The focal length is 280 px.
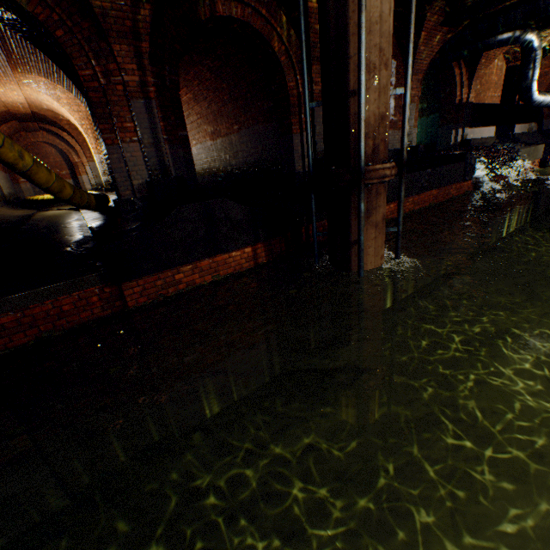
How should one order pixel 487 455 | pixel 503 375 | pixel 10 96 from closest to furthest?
pixel 487 455 < pixel 503 375 < pixel 10 96

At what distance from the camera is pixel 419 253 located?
386 inches

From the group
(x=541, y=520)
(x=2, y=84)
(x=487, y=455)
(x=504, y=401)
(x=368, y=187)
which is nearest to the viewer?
(x=368, y=187)

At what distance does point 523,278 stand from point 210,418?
1370 cm

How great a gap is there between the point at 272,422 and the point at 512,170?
1563 cm

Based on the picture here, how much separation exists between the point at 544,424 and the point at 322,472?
5.03 m

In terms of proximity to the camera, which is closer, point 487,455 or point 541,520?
point 541,520

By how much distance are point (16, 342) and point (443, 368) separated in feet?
30.7

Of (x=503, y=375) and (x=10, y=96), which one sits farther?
(x=10, y=96)

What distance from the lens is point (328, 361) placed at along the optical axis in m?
7.64

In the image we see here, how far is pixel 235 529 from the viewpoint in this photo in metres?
4.78

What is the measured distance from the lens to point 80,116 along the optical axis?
1262cm

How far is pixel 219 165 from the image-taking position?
14.1 m

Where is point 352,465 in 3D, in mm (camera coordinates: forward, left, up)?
(5590, -1581, -3869)

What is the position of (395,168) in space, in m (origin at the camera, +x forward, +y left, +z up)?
(4.36, -1.91, 1.68)

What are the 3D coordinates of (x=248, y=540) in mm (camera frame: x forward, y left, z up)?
(4652, 443, -4485)

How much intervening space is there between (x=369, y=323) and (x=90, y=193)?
687 centimetres

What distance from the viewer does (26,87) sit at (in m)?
10.9

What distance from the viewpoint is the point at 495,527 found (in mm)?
4676

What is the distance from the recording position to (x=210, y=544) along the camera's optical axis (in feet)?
15.2

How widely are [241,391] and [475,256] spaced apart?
12.2 metres

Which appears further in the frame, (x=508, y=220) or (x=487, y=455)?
(x=508, y=220)

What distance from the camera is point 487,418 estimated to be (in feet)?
20.9
